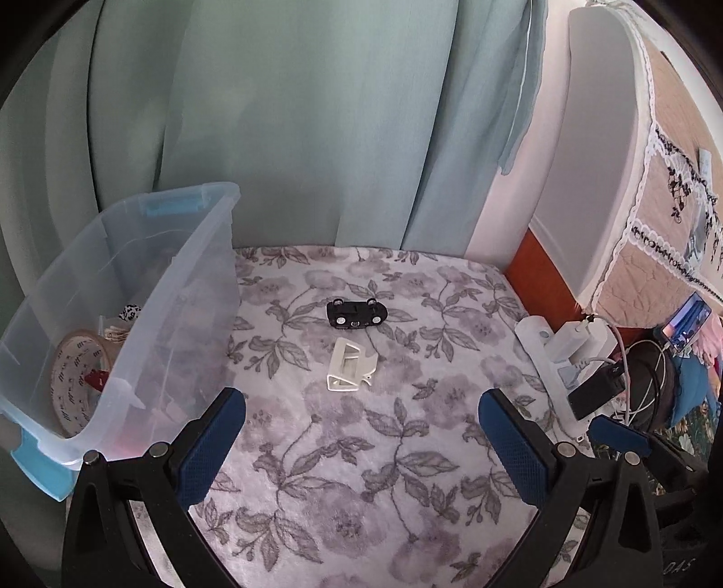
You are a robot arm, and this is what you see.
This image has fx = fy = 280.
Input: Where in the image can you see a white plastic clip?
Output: column 349, row 366
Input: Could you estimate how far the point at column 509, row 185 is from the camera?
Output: 15.0in
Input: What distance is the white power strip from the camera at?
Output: 11.4in
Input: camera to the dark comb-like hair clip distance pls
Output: not visible
